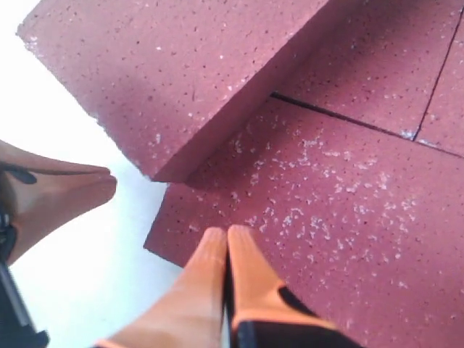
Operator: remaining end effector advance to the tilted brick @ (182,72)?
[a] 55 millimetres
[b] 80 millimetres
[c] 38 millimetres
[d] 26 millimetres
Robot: [b] 80 millimetres
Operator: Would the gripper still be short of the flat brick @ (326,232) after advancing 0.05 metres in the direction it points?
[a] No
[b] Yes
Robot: [b] Yes
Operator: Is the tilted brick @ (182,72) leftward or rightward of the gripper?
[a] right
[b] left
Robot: [b] left
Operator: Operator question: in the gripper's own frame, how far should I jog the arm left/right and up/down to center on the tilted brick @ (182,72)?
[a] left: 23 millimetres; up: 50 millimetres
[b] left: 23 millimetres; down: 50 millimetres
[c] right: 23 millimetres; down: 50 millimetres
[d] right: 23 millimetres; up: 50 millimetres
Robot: [a] left: 23 millimetres; up: 50 millimetres
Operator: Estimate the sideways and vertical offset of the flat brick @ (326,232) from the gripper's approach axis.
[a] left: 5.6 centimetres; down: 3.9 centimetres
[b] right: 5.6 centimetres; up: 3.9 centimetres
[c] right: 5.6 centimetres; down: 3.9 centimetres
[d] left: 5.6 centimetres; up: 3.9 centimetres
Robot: [c] right: 5.6 centimetres; down: 3.9 centimetres
